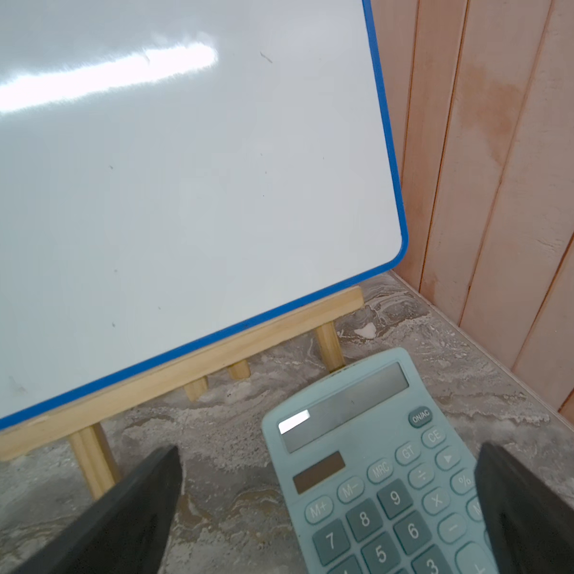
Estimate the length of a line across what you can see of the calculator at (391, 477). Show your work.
Physical size ≈ 12.5 cm
Endpoints: (289, 511), (469, 452)
Size in pixels = √((469 − 289)² + (511 − 452)²) = 189 px
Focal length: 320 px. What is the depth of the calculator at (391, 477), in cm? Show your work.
Distance = focal length × physical size / size in pixels = 320 × 12.5 / 189 = 21.2 cm
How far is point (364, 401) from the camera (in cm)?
23.4
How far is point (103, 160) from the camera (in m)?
0.177
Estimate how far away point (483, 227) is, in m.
0.305
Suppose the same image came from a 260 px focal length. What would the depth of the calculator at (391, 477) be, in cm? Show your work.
Distance = focal length × physical size / size in pixels = 260 × 12.5 / 189 = 17.2 cm
